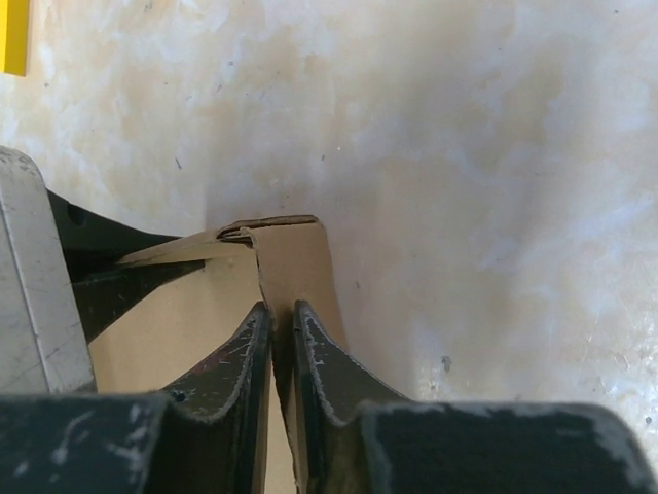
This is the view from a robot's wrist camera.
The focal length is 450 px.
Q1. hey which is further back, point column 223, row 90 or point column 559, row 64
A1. point column 223, row 90

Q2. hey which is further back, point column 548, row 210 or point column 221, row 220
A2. point column 221, row 220

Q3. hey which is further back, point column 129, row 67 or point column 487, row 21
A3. point column 129, row 67

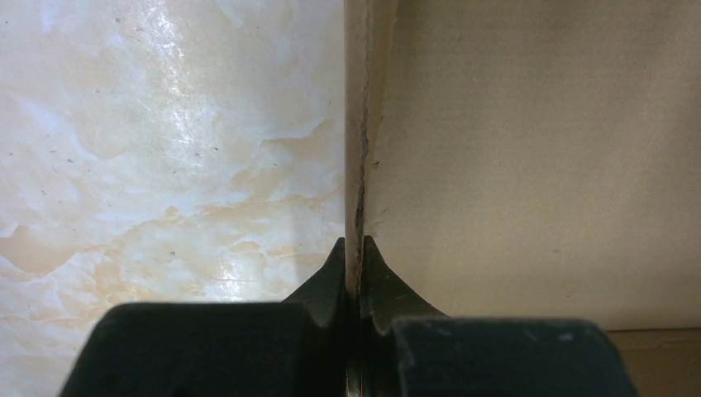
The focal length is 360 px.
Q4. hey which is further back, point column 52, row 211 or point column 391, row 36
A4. point column 52, row 211

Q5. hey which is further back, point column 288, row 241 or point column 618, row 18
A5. point column 288, row 241

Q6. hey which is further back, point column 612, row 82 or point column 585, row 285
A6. point column 585, row 285

